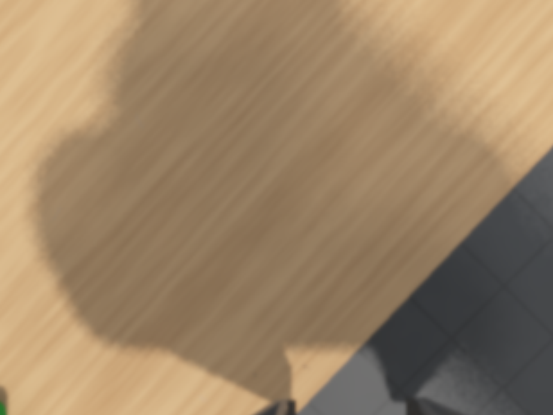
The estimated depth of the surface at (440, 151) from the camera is 13.8 cm.
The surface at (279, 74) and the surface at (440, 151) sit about 5.6 cm from each other.
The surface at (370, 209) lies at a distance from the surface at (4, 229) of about 11.6 cm.
